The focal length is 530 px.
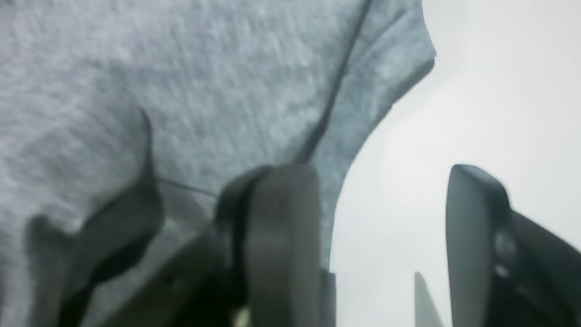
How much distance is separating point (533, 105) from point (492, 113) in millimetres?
16

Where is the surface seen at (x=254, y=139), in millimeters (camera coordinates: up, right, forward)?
(7, -11, 184)

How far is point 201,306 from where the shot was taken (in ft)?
0.265

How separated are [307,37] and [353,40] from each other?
0.016 meters

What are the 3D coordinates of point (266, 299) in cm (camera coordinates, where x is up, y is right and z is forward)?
(-2.2, -0.4, 8.5)

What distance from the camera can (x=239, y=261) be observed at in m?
0.088

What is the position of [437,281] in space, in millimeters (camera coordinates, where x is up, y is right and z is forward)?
(-44, 55, 190)

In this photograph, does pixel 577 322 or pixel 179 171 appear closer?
pixel 577 322

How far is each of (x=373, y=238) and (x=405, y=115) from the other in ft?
0.160

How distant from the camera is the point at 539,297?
6.9 cm

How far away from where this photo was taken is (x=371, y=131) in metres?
0.204

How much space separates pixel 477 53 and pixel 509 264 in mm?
145

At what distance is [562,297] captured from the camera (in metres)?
0.065

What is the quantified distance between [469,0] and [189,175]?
4.95 inches

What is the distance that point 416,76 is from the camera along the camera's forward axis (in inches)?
8.01

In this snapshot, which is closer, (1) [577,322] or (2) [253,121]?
(1) [577,322]

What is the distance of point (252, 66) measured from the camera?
0.634ft

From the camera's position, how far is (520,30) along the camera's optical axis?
202 millimetres

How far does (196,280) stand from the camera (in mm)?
83

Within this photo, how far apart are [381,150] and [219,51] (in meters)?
0.066
